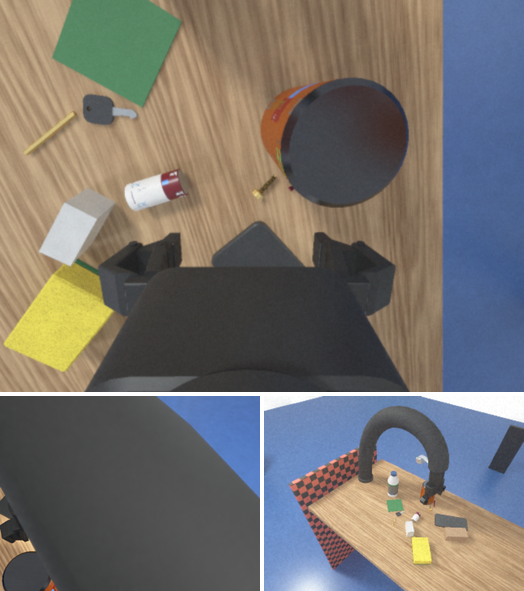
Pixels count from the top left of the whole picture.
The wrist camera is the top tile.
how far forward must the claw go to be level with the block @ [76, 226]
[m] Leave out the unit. 0.053
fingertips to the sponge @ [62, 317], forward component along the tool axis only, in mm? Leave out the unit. 59
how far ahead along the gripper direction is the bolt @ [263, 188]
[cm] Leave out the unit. 9.3
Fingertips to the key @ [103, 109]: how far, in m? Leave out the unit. 0.175
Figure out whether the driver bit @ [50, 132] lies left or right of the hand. left
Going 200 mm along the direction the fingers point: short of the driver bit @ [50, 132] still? Nope.
